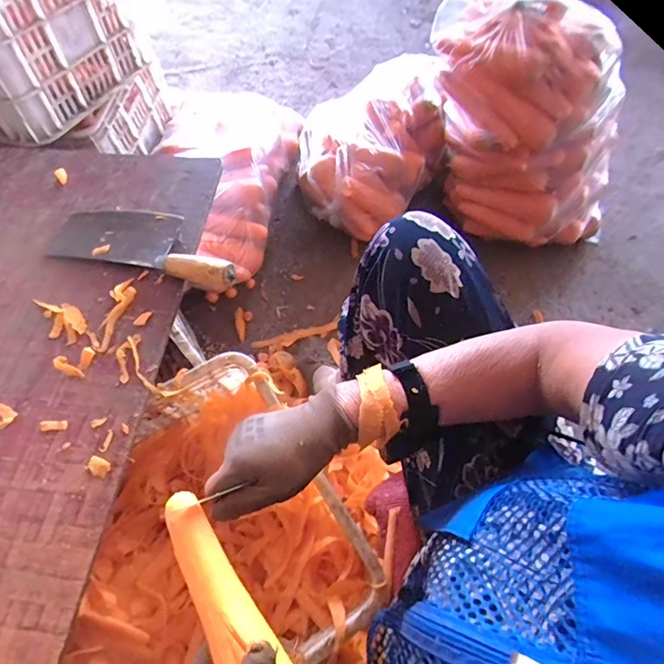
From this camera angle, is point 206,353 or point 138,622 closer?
point 138,622

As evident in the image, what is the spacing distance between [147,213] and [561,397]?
536mm

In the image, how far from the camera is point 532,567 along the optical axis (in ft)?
0.933

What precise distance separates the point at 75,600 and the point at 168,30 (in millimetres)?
1538

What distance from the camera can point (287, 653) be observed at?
0.313 meters

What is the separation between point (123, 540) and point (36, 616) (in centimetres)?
18.6

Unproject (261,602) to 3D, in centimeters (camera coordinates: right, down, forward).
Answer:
(-8.8, 33.8, 55.2)

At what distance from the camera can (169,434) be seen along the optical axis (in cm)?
65.0

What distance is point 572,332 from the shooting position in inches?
14.71

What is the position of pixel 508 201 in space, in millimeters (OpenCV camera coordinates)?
(340, -251, 830)

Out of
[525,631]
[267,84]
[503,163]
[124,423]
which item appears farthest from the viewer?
[267,84]

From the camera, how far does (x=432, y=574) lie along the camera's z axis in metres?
0.335

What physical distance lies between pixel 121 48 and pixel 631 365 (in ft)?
3.042

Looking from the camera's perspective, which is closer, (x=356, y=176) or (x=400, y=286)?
(x=400, y=286)

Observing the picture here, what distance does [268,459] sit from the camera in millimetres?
361

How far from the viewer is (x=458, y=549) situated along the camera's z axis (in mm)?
333

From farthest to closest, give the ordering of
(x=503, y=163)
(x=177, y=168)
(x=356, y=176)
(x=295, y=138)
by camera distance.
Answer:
(x=295, y=138), (x=356, y=176), (x=503, y=163), (x=177, y=168)

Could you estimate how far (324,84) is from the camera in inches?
47.65

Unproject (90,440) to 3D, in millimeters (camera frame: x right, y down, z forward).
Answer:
(-257, 114, 466)

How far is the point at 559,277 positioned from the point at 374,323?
2.034 ft

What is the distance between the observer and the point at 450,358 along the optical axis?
395 mm

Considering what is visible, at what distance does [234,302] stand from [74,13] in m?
0.551

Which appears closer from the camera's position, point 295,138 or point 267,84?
point 295,138
